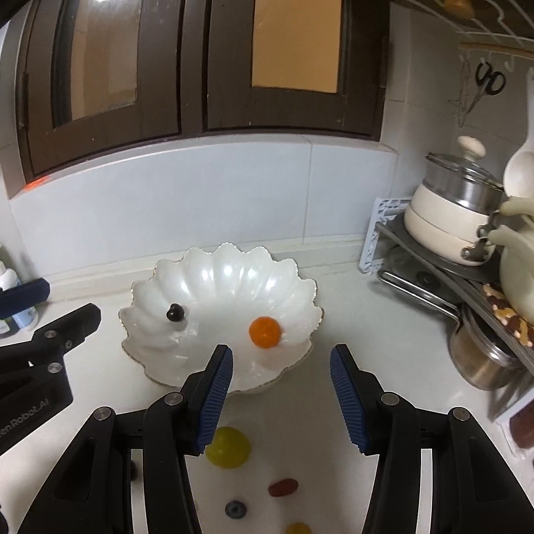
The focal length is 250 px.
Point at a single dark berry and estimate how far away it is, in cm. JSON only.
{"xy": [175, 312], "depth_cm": 36.9}
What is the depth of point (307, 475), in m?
0.221
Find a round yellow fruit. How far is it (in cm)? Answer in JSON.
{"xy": [229, 447], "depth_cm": 21.1}
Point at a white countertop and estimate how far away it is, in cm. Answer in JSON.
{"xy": [360, 312], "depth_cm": 42.7}
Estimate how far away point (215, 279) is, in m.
0.437
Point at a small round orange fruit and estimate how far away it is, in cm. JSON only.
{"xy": [264, 332], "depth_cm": 33.8}
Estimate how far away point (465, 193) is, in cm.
27.5
